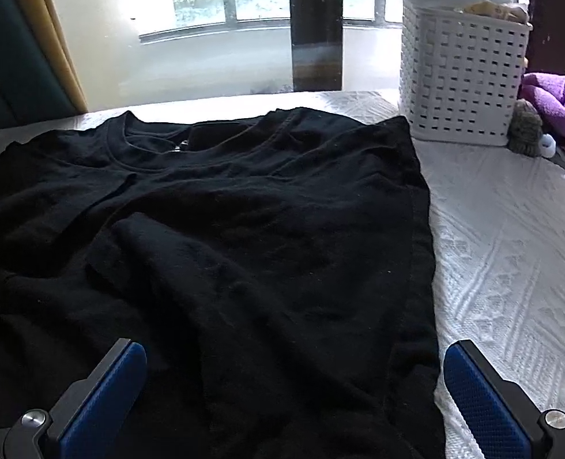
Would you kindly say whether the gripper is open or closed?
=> The gripper is open, with its two fingers spread wide apart.
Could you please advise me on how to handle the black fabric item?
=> Please grasp it gently by an edge and lift it slowly, so that it doesn't bunch up or drag the cover beneath it.
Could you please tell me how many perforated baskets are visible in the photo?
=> There is one perforated basket visible.
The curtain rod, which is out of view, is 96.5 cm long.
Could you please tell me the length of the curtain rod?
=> The curtain rod is 96.5 cm long.
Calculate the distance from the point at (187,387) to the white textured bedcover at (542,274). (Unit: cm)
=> That's roughly 20.3 cm.
